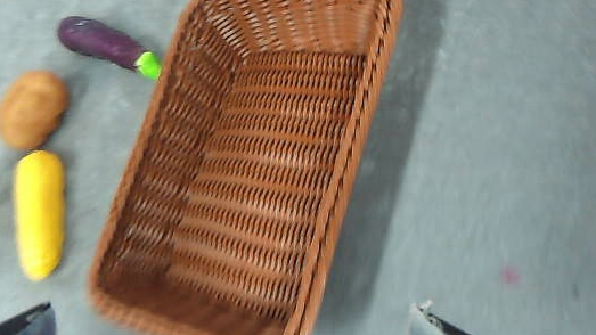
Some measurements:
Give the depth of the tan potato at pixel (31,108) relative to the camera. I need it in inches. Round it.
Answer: 21
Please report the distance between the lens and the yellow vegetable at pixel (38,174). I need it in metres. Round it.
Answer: 0.51
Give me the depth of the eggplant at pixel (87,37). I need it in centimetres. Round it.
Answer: 53
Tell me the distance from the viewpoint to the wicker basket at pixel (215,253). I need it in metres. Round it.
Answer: 0.42
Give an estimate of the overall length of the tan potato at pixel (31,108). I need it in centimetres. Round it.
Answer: 9
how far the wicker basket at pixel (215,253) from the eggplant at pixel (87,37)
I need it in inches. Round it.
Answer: 11
